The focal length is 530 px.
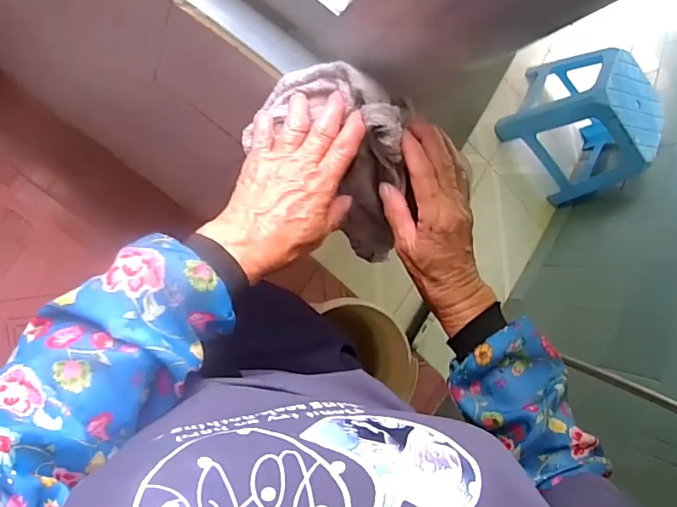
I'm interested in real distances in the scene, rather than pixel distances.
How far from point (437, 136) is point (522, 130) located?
3.582 ft

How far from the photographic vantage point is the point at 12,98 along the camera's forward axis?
98.3cm

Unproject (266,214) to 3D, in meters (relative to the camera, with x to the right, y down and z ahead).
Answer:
(-0.052, -0.029, 0.382)

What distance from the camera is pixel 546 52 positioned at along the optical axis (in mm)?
1556

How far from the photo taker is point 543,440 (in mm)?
373

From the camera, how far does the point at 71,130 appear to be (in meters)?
1.067

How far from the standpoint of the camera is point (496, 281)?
1.464 metres

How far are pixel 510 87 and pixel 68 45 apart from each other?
123.3 cm

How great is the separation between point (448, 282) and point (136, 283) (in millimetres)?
253

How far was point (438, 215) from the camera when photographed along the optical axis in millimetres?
424

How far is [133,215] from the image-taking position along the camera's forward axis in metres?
1.155

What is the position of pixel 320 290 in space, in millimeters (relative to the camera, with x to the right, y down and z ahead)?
(-45, 90, 1295)

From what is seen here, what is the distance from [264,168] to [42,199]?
35.71 inches

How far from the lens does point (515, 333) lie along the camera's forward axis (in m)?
0.413

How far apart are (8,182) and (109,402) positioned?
1013 mm

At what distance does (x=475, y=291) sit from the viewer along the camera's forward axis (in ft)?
1.448

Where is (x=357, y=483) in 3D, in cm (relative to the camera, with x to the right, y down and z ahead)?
(1.3, 9.3, 20.4)

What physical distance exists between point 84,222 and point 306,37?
88.9cm
